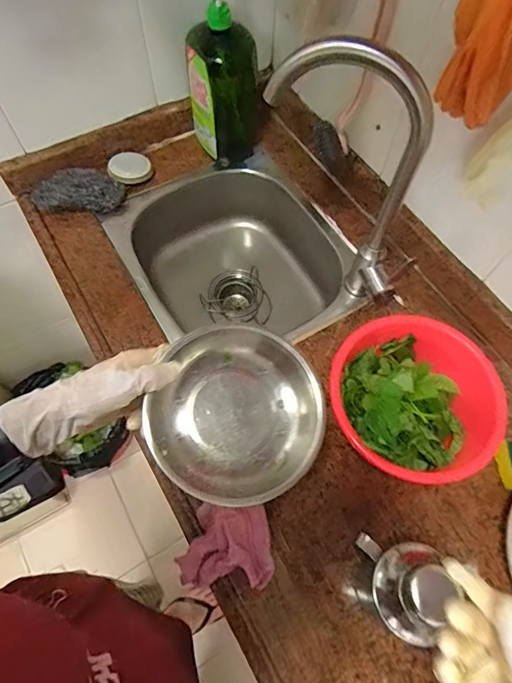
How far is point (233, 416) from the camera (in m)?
0.433
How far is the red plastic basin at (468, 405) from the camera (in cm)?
58.3
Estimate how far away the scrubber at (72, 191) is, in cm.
78.7
